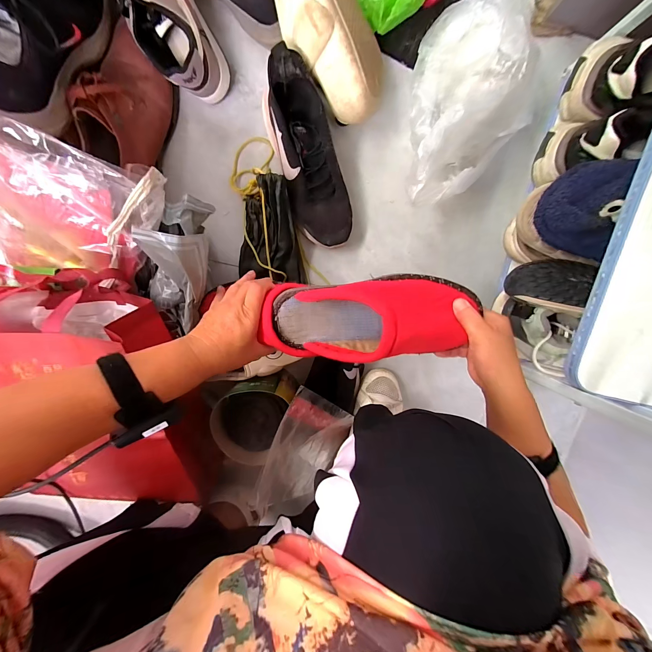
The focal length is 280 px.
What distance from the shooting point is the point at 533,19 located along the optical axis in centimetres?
46.0

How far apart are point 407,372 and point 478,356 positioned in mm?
251

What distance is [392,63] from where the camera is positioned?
0.47m

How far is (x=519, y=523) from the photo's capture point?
0.20m

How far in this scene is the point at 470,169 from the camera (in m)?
0.42

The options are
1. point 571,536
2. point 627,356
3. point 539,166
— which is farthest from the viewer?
point 539,166

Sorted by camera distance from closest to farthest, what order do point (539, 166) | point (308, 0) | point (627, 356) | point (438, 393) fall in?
point (627, 356), point (308, 0), point (539, 166), point (438, 393)

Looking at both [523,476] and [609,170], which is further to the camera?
[609,170]

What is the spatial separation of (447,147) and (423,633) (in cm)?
48.1

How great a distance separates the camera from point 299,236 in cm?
50.7

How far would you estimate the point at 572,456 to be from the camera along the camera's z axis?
20.91 inches

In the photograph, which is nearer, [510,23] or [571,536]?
[571,536]

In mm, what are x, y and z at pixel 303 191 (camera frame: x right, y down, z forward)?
(-36, -220, 459)

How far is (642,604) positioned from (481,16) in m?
0.96

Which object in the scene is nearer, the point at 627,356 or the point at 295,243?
the point at 627,356

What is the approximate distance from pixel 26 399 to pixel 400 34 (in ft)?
2.23

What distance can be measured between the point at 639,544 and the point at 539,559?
0.51 metres

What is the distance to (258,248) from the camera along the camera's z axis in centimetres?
49.2

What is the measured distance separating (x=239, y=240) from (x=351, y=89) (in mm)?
284

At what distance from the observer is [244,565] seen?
0.710 feet

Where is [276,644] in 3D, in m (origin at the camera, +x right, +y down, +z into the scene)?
(-0.030, 0.192, 0.169)

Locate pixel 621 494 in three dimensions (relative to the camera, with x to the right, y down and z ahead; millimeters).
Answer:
(475, 271, 451)

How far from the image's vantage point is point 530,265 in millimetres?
430
